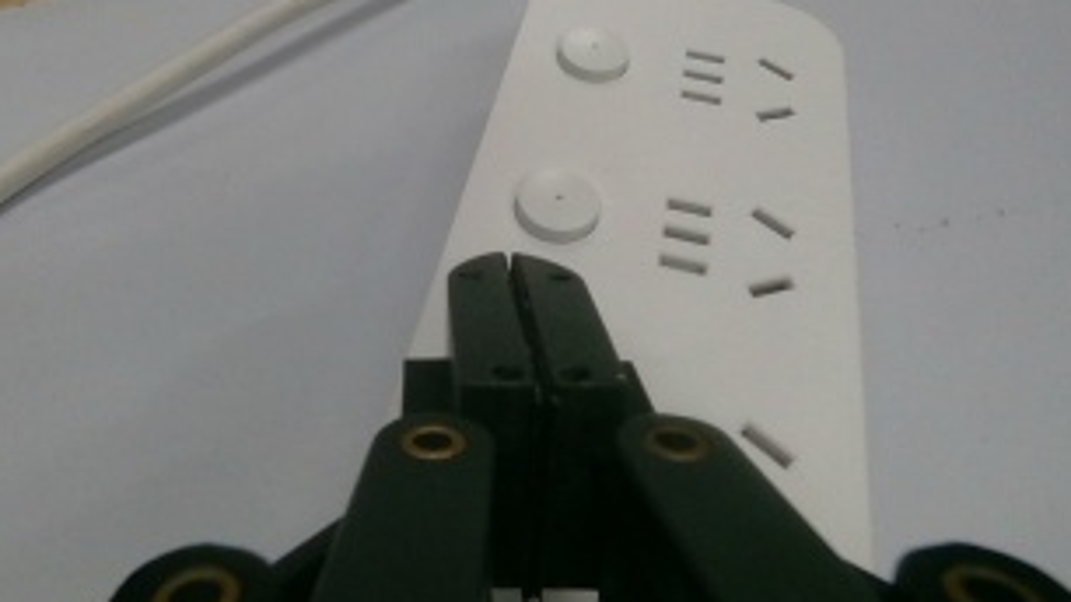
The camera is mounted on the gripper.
Query: What is the distance between the camera and the round button near (558,201) (m)? Just the number.
Result: 0.130
Query: Width across the round button near (558,201), please. (in m) Just the number.
Result: 0.014
Query: Say how far the white power strip near (687,211) is from the round button near (558,201). (in m) Just the number.
Result: 0.023
Query: Please report the distance between the lens and the white power strip near (687,211). (in m) Just the number.
Result: 0.131
